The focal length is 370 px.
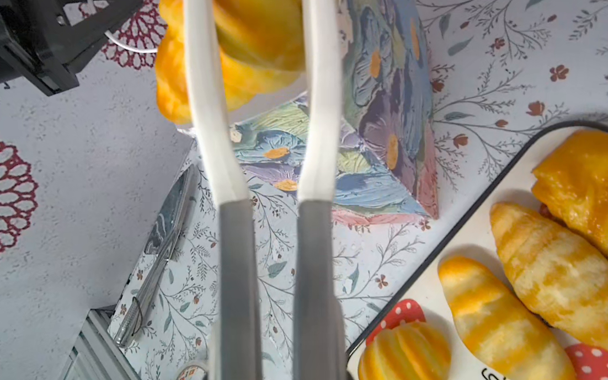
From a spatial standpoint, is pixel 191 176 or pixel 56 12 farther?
pixel 191 176

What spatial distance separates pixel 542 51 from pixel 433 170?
0.534 feet

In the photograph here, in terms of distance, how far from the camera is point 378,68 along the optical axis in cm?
25.7

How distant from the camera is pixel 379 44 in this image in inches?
9.99

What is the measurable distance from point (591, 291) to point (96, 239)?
709mm

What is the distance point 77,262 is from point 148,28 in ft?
1.354

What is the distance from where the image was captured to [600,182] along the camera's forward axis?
31.9cm

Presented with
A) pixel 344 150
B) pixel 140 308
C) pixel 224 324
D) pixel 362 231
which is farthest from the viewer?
pixel 140 308

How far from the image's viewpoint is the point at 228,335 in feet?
0.228

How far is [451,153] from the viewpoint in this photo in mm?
431

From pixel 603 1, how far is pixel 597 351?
315 mm

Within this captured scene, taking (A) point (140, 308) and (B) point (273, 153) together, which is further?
(A) point (140, 308)

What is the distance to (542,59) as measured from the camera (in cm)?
40.9

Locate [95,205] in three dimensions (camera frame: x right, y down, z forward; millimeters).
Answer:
(-378, 25, 645)

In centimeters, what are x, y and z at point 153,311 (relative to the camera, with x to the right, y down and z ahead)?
(-25.3, 18.9, 60.7)

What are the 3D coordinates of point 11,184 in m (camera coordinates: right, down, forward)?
(-0.448, -0.008, 0.535)

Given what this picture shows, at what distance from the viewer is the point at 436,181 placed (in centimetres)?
42.1

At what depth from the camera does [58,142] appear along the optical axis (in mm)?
569

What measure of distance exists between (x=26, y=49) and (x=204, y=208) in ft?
1.280

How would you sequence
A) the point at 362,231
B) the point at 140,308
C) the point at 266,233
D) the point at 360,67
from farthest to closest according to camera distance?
the point at 140,308, the point at 266,233, the point at 362,231, the point at 360,67

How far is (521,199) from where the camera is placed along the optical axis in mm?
371

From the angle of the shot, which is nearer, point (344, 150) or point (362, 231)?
point (344, 150)

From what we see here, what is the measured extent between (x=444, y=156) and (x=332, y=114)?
0.382m
